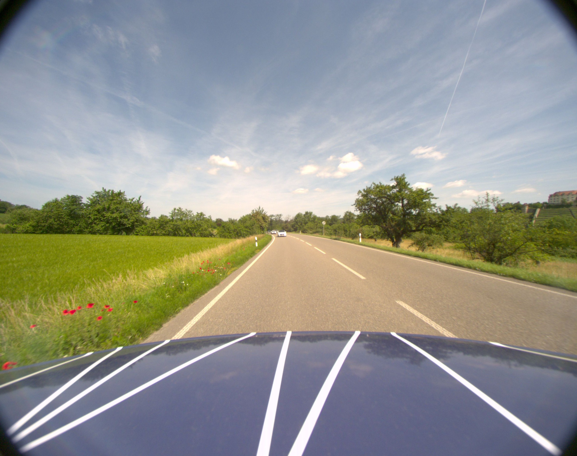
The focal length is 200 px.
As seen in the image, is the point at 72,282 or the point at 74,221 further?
the point at 74,221

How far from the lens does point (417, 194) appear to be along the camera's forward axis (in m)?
21.6

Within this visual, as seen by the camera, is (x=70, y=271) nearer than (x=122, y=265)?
Yes

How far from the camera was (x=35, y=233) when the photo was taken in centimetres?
3377

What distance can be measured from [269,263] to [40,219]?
152ft

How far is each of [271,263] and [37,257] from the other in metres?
16.8

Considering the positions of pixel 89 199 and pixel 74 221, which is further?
pixel 89 199

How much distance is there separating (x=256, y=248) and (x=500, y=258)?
1648 centimetres

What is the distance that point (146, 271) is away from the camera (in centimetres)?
1118

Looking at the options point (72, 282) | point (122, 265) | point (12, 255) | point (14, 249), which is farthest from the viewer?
point (14, 249)

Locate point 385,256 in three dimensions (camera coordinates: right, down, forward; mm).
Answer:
(5303, 1437, 11208)

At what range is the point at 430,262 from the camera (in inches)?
357

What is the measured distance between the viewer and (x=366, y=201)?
72.5 feet

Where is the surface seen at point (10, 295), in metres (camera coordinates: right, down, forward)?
(-9.87, 2.30, 7.17)

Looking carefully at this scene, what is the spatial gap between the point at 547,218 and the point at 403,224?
102472 mm

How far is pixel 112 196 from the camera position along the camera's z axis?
3945 cm

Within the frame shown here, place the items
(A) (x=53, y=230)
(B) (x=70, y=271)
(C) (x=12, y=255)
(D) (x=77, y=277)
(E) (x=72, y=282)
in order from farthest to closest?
(A) (x=53, y=230) > (C) (x=12, y=255) > (B) (x=70, y=271) > (D) (x=77, y=277) > (E) (x=72, y=282)

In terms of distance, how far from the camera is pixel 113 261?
44.1 feet

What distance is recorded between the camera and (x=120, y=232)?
39139mm

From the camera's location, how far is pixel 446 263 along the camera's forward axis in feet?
27.0

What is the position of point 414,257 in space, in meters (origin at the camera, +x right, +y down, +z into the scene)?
(6.29, 1.37, 10.23)

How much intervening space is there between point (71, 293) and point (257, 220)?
5110 centimetres

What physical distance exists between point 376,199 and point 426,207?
443cm
